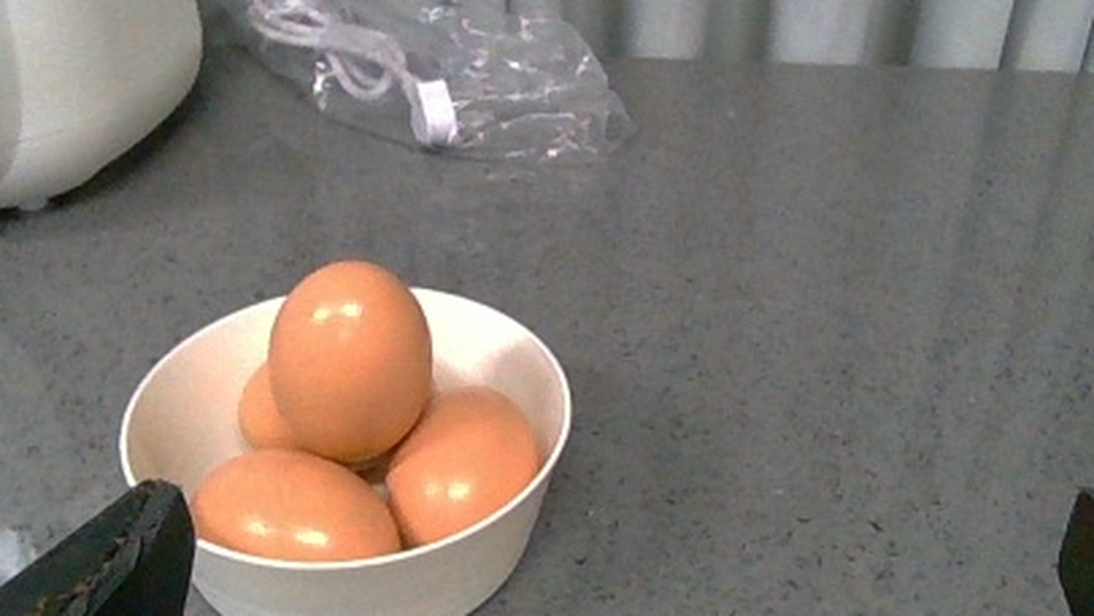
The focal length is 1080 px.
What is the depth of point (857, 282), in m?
0.44
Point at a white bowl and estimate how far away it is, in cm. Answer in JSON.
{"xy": [438, 574], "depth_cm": 25.3}
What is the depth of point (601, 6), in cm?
69.3
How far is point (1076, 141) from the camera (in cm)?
56.7
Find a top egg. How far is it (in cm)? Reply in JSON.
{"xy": [349, 357], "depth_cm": 26.9}
